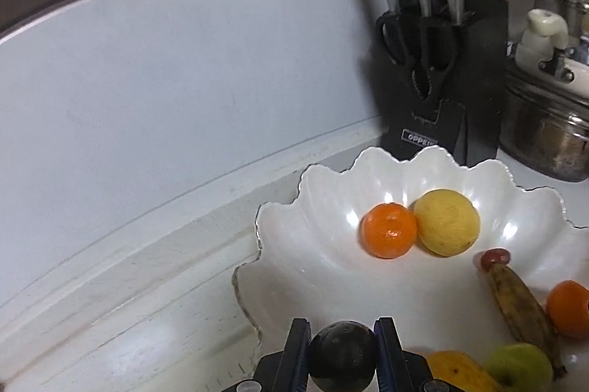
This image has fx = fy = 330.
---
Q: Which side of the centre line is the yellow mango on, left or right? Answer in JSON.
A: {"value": "right"}
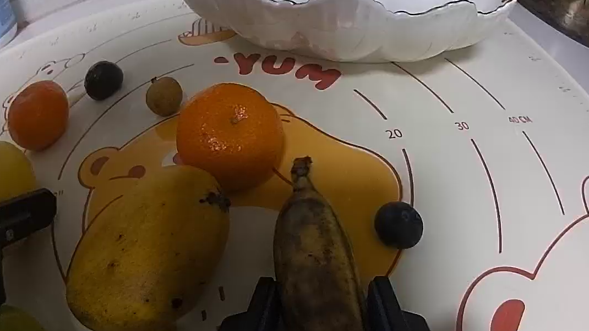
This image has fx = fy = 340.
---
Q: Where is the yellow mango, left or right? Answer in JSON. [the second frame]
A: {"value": "left"}
